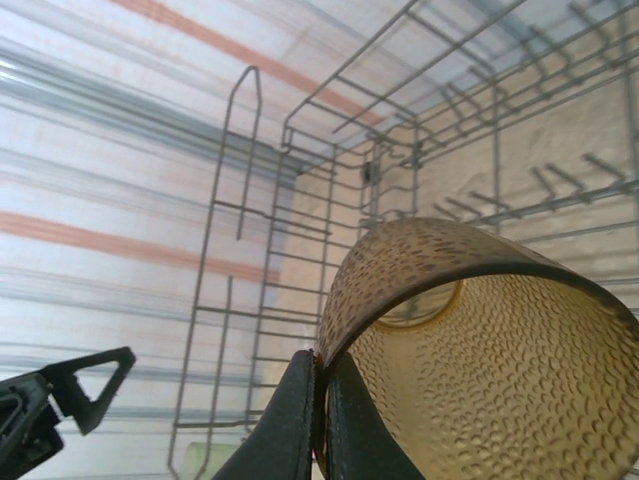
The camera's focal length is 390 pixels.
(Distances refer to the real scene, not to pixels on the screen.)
The distance of the spot at pixel <486, 174> from the spot at pixel <390, 390> is about 0.356 m.
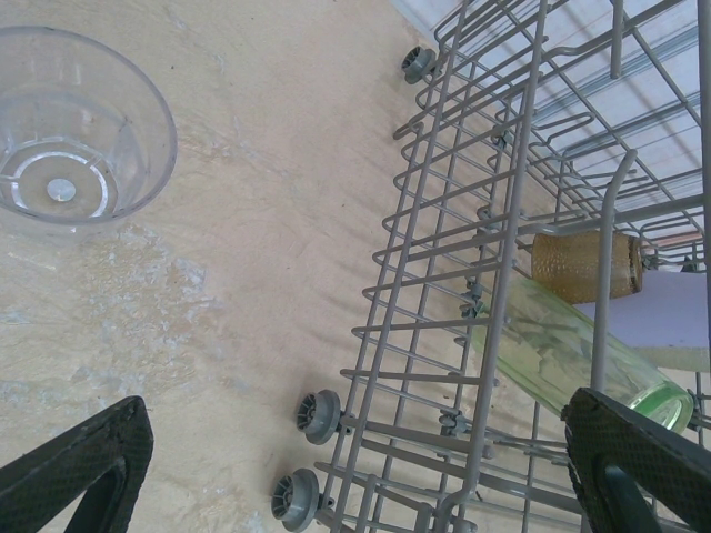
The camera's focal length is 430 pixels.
The distance of the spot at pixel <43, 355> from the spot at pixel <507, 77> is about 0.496 m.
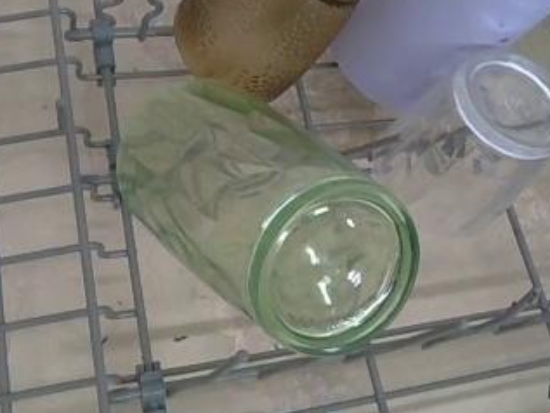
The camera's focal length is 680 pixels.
The distance of the spot at pixel <99, 285> from the spot at pixel <394, 91> is about 0.188 m.
